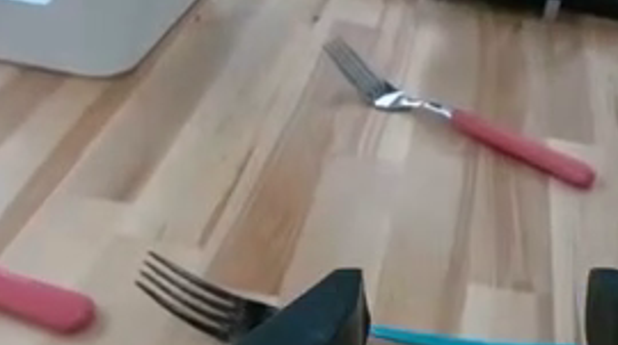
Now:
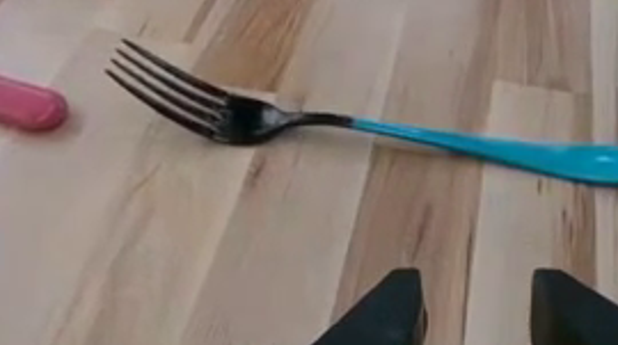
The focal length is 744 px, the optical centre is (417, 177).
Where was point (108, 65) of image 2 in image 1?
[131, 268]
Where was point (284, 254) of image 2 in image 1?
out of view
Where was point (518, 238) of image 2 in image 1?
out of view
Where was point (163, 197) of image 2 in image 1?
out of view
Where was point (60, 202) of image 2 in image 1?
out of view
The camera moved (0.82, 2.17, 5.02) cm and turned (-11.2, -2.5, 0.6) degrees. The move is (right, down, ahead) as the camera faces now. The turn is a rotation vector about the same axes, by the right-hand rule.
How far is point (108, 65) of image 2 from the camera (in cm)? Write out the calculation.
Same point in image 1: (131, 268)
Lens distortion: small
With the camera's turn undone = (131, 268) rotated by (11.2, 2.5, -0.6) degrees = (169, 124)
Disparity in x = 169 − 108 = 61 px
Pixels from centre = 169 − 417 = -248 px
Depth = (focal length × move right − pixels from centre × move ahead) / disparity = (744 × 0.82 − (-248) × 5.02) / 61 = (610.08 − (-1244.96)) / 61 = 1855.04 / 61 = 30.4 cm
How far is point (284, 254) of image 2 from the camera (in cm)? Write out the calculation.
Same point in image 1: out of view, so can't triangulate
Depth by eye ≈ 25.3 cm
